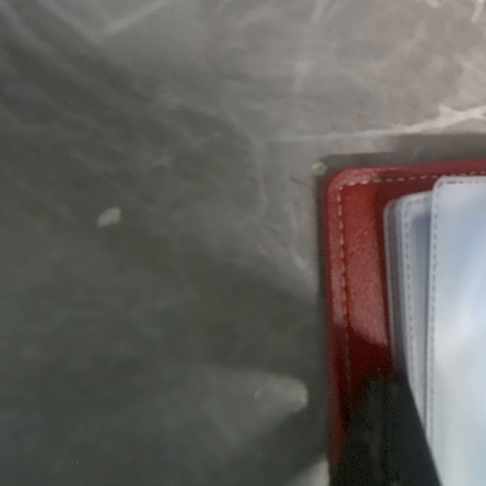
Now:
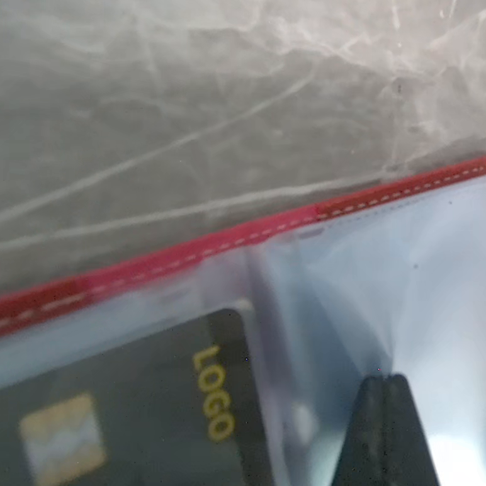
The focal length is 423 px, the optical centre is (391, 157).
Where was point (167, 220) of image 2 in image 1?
out of view
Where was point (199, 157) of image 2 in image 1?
out of view
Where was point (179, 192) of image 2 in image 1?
out of view
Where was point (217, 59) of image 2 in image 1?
out of view
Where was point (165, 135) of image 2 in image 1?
out of view
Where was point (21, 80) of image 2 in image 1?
out of view
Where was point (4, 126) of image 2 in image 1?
out of view
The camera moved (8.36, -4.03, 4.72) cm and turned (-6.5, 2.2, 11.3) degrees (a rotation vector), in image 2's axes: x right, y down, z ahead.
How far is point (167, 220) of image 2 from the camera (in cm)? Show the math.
Same point in image 1: out of view, so can't triangulate
Depth ≈ 7.8 cm
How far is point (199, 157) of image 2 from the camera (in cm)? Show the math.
Same point in image 1: out of view, so can't triangulate
Depth ≈ 8.0 cm
